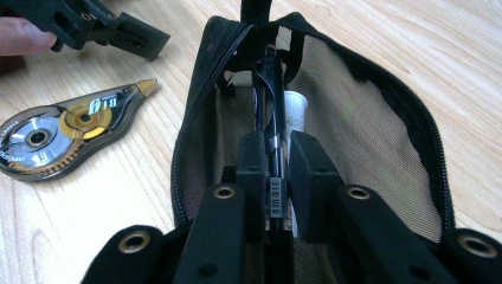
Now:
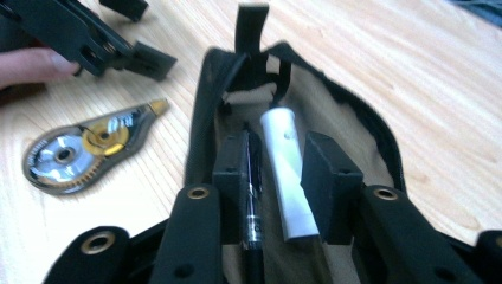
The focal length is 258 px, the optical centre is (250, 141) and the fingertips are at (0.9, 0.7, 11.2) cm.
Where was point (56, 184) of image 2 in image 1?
[28, 170]
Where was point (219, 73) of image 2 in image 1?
[221, 44]
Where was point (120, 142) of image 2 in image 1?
[102, 125]
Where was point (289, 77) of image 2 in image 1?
[301, 54]
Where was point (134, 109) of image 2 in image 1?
[120, 89]
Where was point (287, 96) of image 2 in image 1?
[297, 78]
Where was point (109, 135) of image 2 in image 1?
[90, 117]
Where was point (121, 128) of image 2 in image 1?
[104, 109]
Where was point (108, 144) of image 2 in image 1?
[88, 127]
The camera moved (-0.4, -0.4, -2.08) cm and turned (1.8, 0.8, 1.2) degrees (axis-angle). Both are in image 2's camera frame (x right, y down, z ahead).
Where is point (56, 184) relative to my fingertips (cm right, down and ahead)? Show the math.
In image 1: (28, 170)
Lens distortion: small
Corrected for the turn = (28, 170) rotated by (-1.8, -0.8, -1.2) degrees = (21, 183)
Shift in x = 21 - 56 = -35 px
Pixels from centre = 21 - 250 = -229 px
Depth = (focal length × move right - pixels from centre × move ahead) / shift = (258 × (-0.4) - (-229) × (-2.08)) / (-35) = (-103.2 - 476.32) / (-35) = -579.52 / (-35) = 16.6 cm
Right of the camera ≈ -12.7 cm
Down from the camera ≈ 2.7 cm
From the fingertips = (right, down, depth) - fingertips = (-12.7, 2.7, 16.6) - (0.9, 0.7, 11.2) = (-13.6, 2.0, 5.4) cm
Between the fingers? no
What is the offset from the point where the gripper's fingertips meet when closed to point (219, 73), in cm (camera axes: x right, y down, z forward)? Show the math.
In image 1: (221, 44)
Lens distortion: small
Corrected for the turn = (221, 44) rotated by (-1.8, -0.8, -1.2) degrees = (216, 54)
Shift in y = 54 - 73 = -19 px
Pixels from centre = 54 - 141 = -87 px
Depth = (focal length × move down - pixels from centre × move ahead) / shift = (258 × (-0.4) - (-87) × (-2.08)) / (-19) = (-103.2 - 180.96) / (-19) = -284.16 / (-19) = 15.0 cm
Right of the camera = (x - centre x) × depth / focal length = (219 - 250) × 15.0 / 258 = -1.8 cm
Down from the camera = (y - centre y) × depth / focal length = (73 - 141) × 15.0 / 258 = -4.0 cm
From the fingertips = (right, down, depth) - fingertips = (-1.8, -4.0, 15.0) - (0.9, 0.7, 11.2) = (-2.7, -4.7, 3.8) cm
Between the fingers? no
